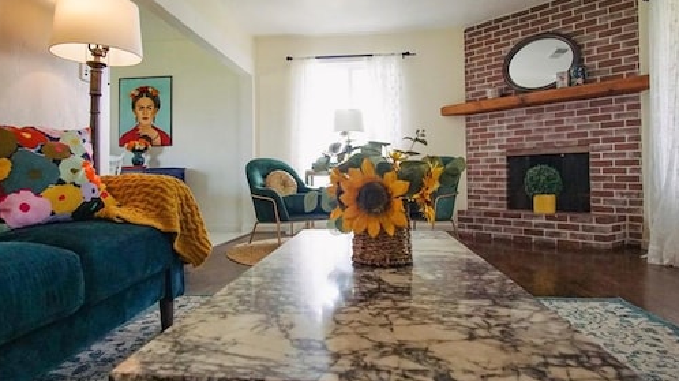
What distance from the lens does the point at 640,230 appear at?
3606 mm

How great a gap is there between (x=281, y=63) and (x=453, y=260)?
441 centimetres

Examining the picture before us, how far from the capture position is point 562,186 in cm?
421

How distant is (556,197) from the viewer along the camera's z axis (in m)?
4.23

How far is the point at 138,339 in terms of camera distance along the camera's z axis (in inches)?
63.5

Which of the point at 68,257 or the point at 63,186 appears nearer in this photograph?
the point at 68,257

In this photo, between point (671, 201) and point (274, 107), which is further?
point (274, 107)

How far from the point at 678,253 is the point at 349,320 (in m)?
3.10

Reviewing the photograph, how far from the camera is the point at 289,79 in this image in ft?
16.4

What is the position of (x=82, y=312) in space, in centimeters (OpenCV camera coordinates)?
(-72, 34, 119)

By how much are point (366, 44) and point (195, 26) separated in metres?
2.10

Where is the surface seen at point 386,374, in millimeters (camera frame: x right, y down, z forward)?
(50, 198, 462)

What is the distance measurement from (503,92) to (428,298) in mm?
4192

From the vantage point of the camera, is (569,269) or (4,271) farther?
(569,269)

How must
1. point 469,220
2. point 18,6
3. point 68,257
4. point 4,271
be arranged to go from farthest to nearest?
1. point 469,220
2. point 18,6
3. point 68,257
4. point 4,271

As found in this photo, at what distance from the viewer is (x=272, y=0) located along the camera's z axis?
3976 mm

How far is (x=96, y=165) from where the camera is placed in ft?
7.55

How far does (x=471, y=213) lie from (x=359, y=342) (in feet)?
14.0

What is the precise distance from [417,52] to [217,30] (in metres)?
2.25

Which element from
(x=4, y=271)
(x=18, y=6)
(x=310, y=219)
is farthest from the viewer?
(x=310, y=219)

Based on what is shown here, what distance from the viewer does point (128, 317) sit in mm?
1416

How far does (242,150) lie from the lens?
497 centimetres

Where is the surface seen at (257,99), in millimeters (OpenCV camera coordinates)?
(-995, -1102, 5056)
